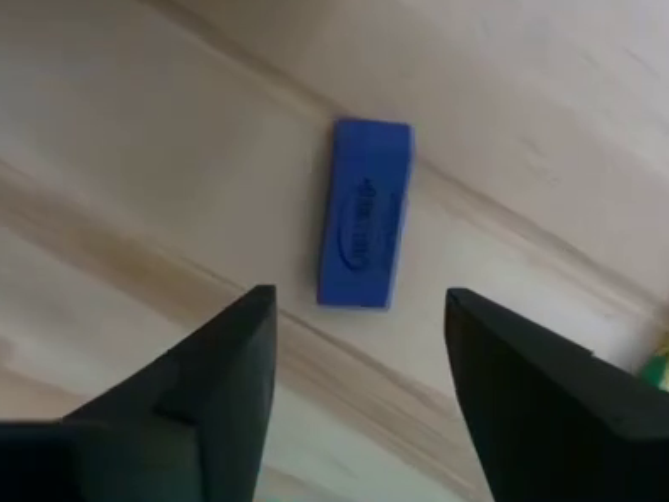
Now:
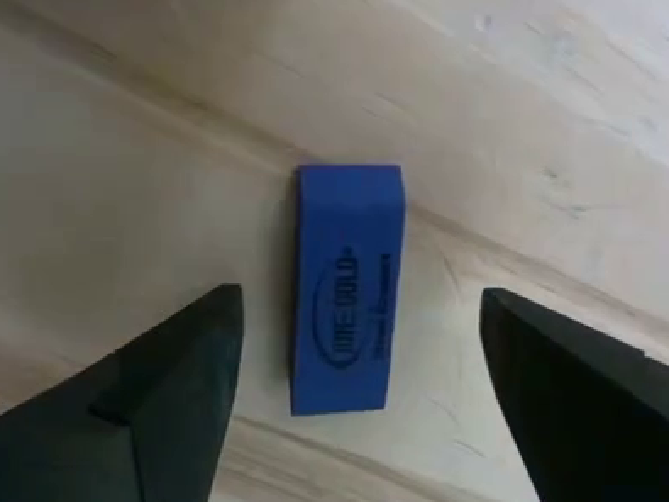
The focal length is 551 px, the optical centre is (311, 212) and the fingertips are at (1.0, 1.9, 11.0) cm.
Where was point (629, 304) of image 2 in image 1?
[591, 257]
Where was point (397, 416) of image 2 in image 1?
[396, 319]
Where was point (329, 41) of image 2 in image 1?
[366, 32]
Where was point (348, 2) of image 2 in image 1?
[383, 7]
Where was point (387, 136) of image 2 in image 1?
[404, 104]
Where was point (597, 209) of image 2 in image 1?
[566, 178]
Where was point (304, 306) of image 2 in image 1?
[333, 219]
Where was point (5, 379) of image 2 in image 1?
[103, 248]
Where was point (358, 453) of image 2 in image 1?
[364, 347]
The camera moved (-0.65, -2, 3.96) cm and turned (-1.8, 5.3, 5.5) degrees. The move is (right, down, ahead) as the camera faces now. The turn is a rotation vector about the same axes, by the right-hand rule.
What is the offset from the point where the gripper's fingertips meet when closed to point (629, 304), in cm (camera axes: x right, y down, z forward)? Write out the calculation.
Match in image 1: (591, 257)
Lens distortion: small
With the camera's turn undone = (591, 257) rotated by (1.8, -5.3, -5.5) degrees = (531, 215)
Parallax in x = 531 - 629 = -98 px
Pixels from centre = 531 - 311 = 220 px
Depth = (focal length * move right - pixels from centre * move ahead) / parallax = (551 * (-0.65) - 220 * 3.96) / (-98) = (-358.15 - 871.2) / (-98) = -1229.35 / (-98) = 12.5 cm
Right of the camera = (x - centre x) * depth / focal length = (629 - 311) * 12.5 / 551 = 7.2 cm
Down from the camera = (y - centre y) * depth / focal length = (304 - 212) * 12.5 / 551 = 2.1 cm
Offset = (right, down, depth) - fingertips = (7.2, 2.1, 12.5) - (1.0, 1.9, 11.0) = (6.2, 0.2, 1.5) cm
Between the fingers? no
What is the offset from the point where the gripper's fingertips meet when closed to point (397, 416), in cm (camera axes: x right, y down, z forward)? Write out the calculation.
Match in image 1: (396, 319)
Lens distortion: small
With the camera's turn undone = (396, 319) rotated by (1.8, -5.3, -5.5) degrees = (353, 294)
Parallax in y = 294 - 416 = -122 px
Pixels from centre = 294 - 212 = 82 px
Depth = (focal length * move down - pixels from centre * move ahead) / parallax = (551 * (-2) - 82 * 3.96) / (-122) = (-1102 - 324.72) / (-122) = -1426.72 / (-122) = 11.7 cm
Right of the camera = (x - centre x) * depth / focal length = (397 - 311) * 11.7 / 551 = 1.8 cm
Down from the camera = (y - centre y) * depth / focal length = (416 - 212) * 11.7 / 551 = 4.3 cm
Offset = (right, down, depth) - fingertips = (1.8, 4.3, 11.7) - (1.0, 1.9, 11.0) = (0.8, 2.4, 0.7) cm
Between the fingers? no
